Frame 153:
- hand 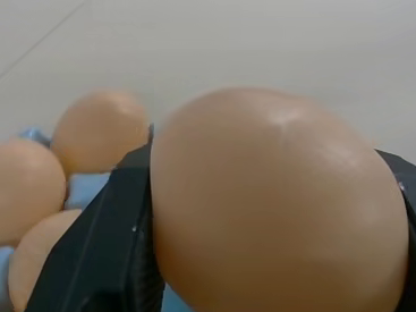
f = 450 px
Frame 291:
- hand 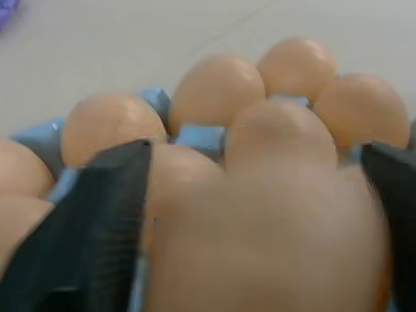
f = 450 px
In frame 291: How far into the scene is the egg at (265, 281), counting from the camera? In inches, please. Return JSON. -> {"estimate_in": 2.9}
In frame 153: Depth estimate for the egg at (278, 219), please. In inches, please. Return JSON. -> {"estimate_in": 2.5}
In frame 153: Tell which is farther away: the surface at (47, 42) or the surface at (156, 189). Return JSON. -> {"estimate": "surface at (47, 42)"}
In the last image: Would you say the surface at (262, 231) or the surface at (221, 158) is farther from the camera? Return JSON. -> {"estimate": "surface at (221, 158)"}
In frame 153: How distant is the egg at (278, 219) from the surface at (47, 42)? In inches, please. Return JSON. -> {"estimate_in": 11.8}
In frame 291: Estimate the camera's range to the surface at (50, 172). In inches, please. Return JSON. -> {"estimate_in": 6.5}
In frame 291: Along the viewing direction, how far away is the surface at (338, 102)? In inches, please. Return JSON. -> {"estimate_in": 7.2}
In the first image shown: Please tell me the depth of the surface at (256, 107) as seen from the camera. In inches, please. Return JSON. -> {"estimate_in": 2.9}
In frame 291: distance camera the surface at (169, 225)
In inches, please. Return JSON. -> {"estimate_in": 3.5}
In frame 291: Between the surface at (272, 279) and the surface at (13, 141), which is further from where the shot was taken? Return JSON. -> {"estimate": "surface at (13, 141)"}
